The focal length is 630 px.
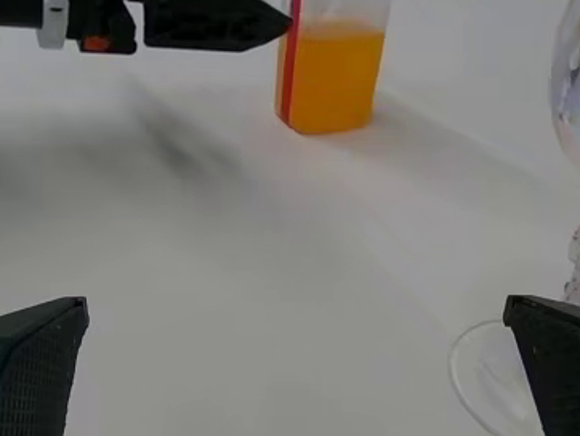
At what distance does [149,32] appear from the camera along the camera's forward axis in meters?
0.30

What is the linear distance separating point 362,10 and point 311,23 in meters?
0.03

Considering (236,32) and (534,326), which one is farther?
(236,32)

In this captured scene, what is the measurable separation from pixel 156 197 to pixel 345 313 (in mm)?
118

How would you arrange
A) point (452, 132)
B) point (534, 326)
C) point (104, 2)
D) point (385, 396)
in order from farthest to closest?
point (452, 132)
point (104, 2)
point (385, 396)
point (534, 326)

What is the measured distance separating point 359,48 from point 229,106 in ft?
0.30

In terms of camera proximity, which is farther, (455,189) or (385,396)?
(455,189)

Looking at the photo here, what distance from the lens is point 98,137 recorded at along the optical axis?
0.37 m

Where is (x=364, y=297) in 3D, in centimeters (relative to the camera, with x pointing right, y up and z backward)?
(3.1, -3.4, -26.9)

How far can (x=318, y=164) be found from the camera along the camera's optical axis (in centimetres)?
36.3

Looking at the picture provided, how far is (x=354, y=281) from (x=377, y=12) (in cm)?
17.2

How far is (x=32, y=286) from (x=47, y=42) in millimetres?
121

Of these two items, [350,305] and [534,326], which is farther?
[350,305]

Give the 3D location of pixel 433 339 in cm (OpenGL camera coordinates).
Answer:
(5.6, -4.8, -25.2)

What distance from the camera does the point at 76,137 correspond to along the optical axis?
1.194 ft

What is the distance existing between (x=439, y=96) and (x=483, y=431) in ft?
0.95

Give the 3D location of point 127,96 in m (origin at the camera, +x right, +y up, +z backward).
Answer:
(-0.107, 0.079, -0.413)

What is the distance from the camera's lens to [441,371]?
0.24 metres

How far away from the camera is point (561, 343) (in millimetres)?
90

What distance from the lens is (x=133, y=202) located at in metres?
0.31

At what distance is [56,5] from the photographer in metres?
0.28

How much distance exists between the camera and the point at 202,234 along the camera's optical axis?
0.968ft

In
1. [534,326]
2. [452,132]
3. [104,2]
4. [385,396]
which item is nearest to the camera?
[534,326]
